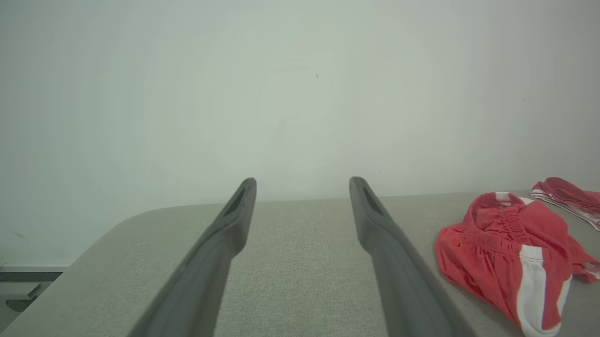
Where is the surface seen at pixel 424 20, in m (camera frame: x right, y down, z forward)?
(0.281, -0.360, 0.501)

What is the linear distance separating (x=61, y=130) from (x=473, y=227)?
2.795ft

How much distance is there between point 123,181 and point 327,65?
0.591 m

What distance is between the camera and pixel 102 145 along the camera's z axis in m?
0.541

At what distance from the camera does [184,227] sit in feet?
1.275

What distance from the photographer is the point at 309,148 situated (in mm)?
584

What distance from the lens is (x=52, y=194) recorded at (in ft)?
1.870

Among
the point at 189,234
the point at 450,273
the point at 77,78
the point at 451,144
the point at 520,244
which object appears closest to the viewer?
the point at 520,244

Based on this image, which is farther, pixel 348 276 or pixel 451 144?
pixel 451 144

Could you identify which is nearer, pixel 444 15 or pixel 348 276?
pixel 348 276

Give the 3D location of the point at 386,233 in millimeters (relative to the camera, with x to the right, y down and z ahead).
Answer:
(31, 20, 81)

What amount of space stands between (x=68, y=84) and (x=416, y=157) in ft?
2.863

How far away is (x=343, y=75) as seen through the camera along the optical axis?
529 millimetres

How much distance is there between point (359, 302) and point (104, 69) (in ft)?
2.211

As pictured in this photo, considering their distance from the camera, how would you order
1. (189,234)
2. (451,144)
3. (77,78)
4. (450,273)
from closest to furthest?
(450,273) → (189,234) → (77,78) → (451,144)

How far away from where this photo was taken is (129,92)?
0.506m

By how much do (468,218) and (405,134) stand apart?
32.6 centimetres

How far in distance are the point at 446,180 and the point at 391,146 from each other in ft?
0.695

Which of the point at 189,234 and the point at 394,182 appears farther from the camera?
the point at 394,182

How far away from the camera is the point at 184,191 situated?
1.963 ft

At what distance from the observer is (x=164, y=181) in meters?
0.585

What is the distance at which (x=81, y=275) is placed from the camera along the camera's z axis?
0.975ft

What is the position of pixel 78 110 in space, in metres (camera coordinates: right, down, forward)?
(-0.524, -0.160, 0.509)
